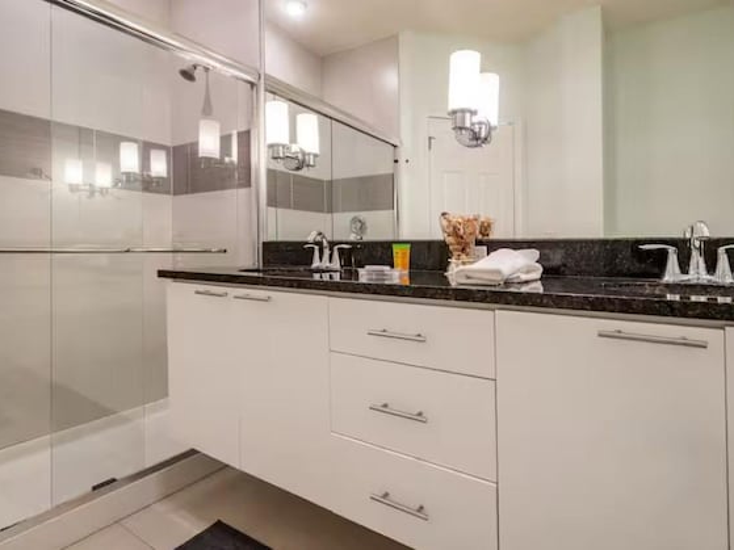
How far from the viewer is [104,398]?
228 centimetres

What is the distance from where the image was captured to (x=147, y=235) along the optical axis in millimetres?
2505

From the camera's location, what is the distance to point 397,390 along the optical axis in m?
1.06

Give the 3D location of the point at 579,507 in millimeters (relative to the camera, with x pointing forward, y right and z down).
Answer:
(841, 404, 442)

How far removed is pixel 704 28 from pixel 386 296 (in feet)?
3.82

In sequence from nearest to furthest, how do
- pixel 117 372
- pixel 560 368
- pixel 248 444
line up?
pixel 560 368, pixel 248 444, pixel 117 372

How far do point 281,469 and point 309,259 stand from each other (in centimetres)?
105

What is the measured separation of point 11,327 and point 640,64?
270cm

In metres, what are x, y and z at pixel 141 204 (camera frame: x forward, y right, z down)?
(2.46, -1.30, -0.41)

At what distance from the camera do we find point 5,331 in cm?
196

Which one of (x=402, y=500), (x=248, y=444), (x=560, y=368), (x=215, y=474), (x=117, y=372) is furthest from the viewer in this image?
(x=117, y=372)

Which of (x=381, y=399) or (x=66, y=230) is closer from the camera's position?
(x=381, y=399)

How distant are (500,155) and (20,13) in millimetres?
2249

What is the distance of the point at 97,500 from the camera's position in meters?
1.53

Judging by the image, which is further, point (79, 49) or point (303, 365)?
point (79, 49)

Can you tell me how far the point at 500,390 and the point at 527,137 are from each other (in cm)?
94

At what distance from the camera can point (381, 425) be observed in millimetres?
1095

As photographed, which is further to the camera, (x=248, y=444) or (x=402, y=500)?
(x=248, y=444)

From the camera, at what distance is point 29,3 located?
1974 mm

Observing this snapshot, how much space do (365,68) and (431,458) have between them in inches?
62.0

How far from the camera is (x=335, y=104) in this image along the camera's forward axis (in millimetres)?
2004

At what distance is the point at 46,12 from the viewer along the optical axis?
2.04 meters

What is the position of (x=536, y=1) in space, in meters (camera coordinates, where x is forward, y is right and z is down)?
(1.49, 0.57, -0.92)
